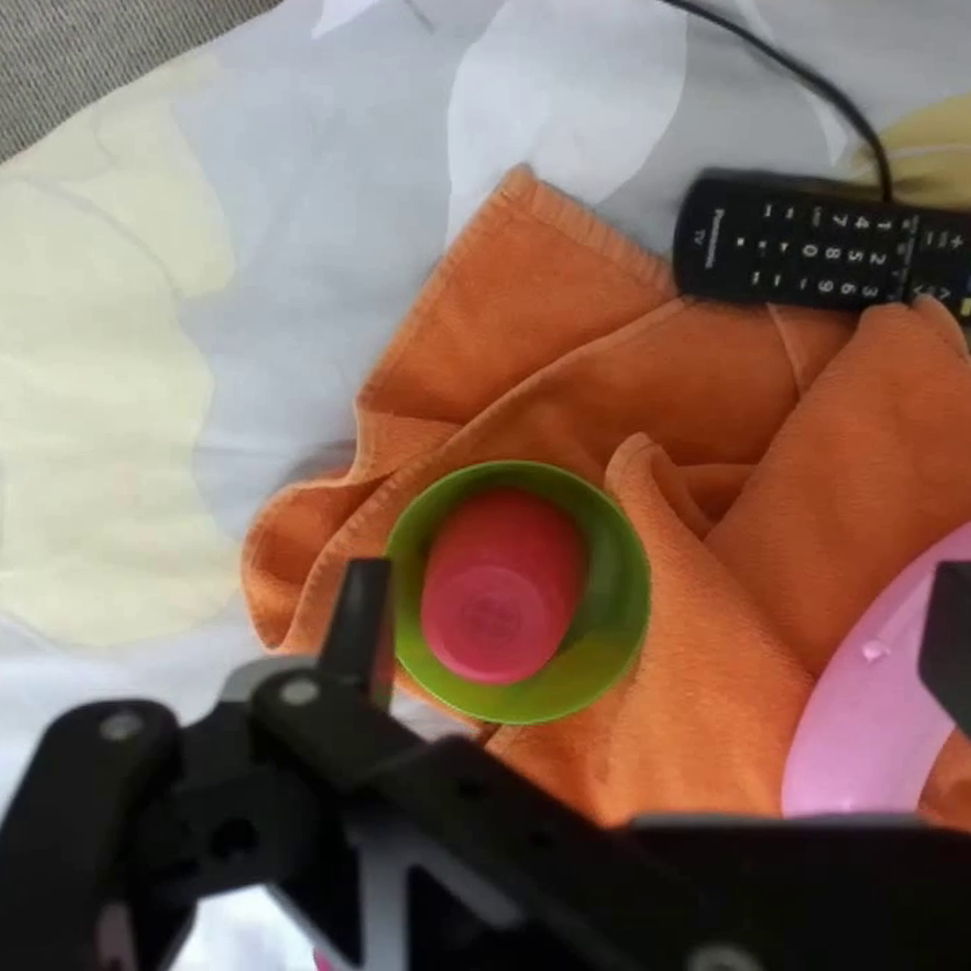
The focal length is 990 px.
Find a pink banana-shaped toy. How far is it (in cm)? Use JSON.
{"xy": [879, 661], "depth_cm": 37.5}
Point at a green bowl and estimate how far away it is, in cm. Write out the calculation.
Location: (612, 649)
Opposite edges: (519, 461), (519, 724)
Size in pixels = 724 - 461 = 263 px
Actual size ≈ 11.8 cm
Distance from the camera = focal length · actual size / size in pixels = 990 · 11.8 / 263 = 44.4 cm
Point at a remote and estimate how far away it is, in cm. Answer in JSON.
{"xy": [900, 255], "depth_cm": 44.5}
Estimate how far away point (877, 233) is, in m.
0.443
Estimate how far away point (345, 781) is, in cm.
9.6
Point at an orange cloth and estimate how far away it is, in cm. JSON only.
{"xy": [759, 444], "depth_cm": 46.5}
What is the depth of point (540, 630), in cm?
39.4
